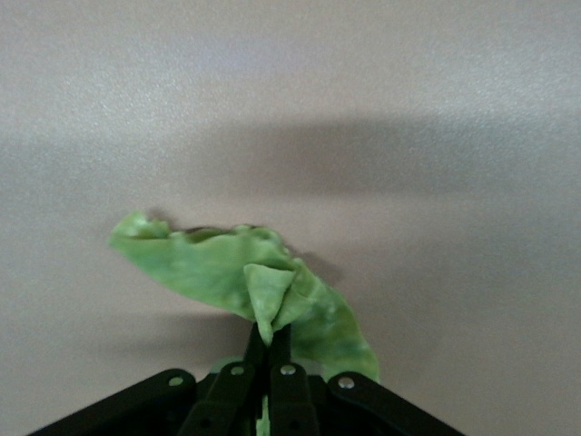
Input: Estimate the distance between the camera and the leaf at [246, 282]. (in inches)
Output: ~5.6 inches
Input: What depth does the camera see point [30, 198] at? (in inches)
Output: ~5.6 inches
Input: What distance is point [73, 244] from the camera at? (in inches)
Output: ~5.8 inches
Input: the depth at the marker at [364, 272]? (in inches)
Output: I can't see the marker here.
